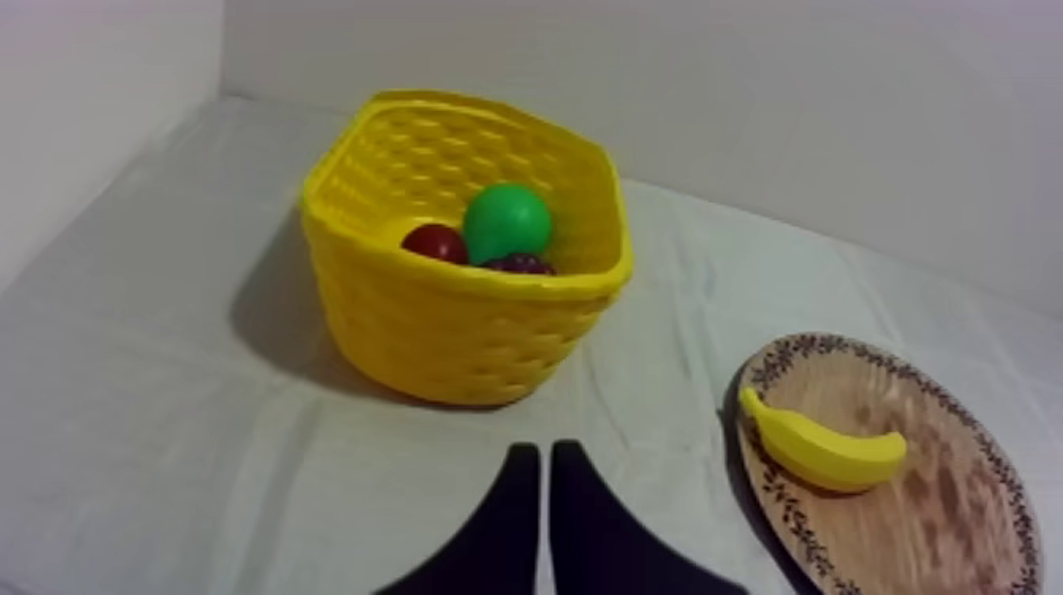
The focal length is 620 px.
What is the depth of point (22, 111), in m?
0.317
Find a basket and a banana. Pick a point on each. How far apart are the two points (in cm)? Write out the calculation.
Basket: pixel (457, 333), depth ≈ 30.3 cm
Banana: pixel (821, 447), depth ≈ 34.8 cm
Offset across the image ≈ 23.3 cm
Depth offset = 34.8 - 30.3 = 4.5 cm
Distance = √(offset across the image² + depth offset²) = √(23.3² + 4.5²) = 23.7 cm
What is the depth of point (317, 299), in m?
0.411
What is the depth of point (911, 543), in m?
0.333
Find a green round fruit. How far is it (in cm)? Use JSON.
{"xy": [506, 222], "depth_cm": 42.5}
